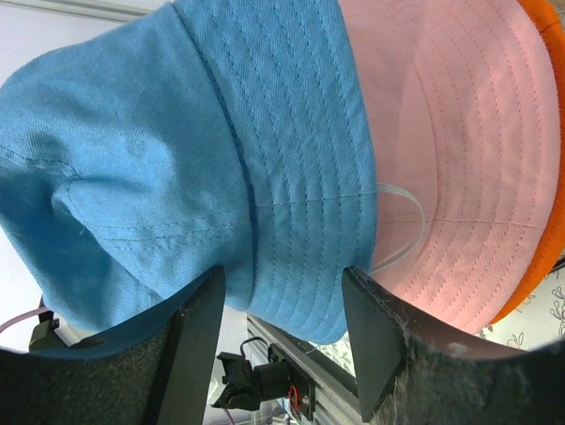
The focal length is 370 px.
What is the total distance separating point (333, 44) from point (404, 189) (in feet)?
0.21

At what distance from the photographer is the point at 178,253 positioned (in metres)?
0.13

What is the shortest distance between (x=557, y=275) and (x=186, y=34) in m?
0.27

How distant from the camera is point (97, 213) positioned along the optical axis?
0.13 meters

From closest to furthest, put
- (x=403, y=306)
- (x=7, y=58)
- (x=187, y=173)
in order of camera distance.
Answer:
(x=403, y=306) < (x=187, y=173) < (x=7, y=58)

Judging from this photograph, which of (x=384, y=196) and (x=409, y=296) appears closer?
(x=384, y=196)

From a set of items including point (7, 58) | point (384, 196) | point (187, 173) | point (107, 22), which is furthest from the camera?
point (107, 22)

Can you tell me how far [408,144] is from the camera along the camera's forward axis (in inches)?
6.00

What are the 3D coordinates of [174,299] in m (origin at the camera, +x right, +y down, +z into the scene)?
(-0.030, 0.024, 0.103)

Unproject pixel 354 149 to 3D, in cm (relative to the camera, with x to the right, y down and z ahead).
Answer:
(2.5, -2.2, 12.6)

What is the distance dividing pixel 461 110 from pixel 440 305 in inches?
3.54

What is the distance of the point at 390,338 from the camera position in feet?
0.26

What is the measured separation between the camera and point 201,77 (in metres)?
0.11

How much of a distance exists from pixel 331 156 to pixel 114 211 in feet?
0.25

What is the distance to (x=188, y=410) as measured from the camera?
9.2 cm

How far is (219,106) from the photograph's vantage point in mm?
117

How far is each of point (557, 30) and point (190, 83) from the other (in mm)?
149

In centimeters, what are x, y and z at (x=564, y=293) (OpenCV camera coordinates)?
(18.6, 5.4, 23.7)

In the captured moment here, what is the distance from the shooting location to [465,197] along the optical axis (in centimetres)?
15.6

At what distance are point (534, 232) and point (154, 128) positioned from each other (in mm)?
154

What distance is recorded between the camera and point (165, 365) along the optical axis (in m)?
0.08

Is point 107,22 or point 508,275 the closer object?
point 508,275

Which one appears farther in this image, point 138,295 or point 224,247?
point 138,295
